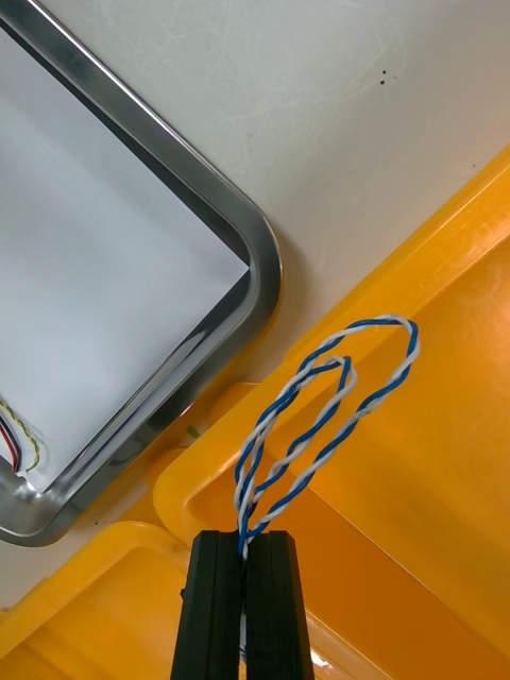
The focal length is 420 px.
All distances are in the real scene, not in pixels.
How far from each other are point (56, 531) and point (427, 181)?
268 millimetres

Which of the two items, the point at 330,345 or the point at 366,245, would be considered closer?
the point at 330,345

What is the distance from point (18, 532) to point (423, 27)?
12.84 inches

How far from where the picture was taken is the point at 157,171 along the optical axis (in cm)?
18.2

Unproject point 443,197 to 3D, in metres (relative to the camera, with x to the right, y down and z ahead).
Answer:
(0.081, -0.058, 0.170)

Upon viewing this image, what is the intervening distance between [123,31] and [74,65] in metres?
0.037

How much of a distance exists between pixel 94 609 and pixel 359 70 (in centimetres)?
38.0

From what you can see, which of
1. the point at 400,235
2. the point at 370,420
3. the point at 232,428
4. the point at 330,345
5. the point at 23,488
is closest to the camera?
the point at 330,345

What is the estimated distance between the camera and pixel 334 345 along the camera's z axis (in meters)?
0.135

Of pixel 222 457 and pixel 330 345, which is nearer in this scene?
pixel 330 345

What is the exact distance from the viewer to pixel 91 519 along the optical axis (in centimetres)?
28.1

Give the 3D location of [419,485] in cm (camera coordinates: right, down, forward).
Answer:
(9.2, 7.7, 22.0)

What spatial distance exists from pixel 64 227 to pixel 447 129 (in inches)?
6.85

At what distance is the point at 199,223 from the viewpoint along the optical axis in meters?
0.187

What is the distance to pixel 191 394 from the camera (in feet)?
0.644

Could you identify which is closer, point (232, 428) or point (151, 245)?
point (232, 428)

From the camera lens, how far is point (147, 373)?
0.225 m

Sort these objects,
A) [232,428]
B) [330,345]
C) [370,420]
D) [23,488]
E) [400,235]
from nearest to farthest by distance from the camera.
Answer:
[330,345], [232,428], [400,235], [370,420], [23,488]

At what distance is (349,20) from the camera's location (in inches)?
6.10

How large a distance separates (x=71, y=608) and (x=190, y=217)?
1.028 ft

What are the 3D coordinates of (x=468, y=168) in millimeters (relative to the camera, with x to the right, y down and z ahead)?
(88, -68, 165)

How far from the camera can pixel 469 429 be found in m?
0.204

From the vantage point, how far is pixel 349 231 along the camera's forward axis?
0.598 ft
